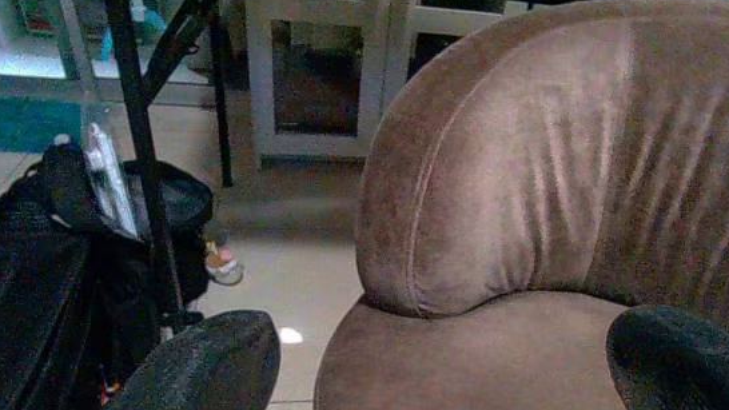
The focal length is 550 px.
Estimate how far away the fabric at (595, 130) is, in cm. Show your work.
Actual size ≈ 37.2 cm
Edge pixels: (587, 292), (602, 1)
Size in the image = √((602 - 587)² + (292 - 1)²) = 291 px
Depth = focal length × actual size / size in the image = 550 × 37.2 / 291 = 70.3 cm
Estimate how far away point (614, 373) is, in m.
0.10
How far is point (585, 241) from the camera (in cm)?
71.5
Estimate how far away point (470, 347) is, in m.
0.63
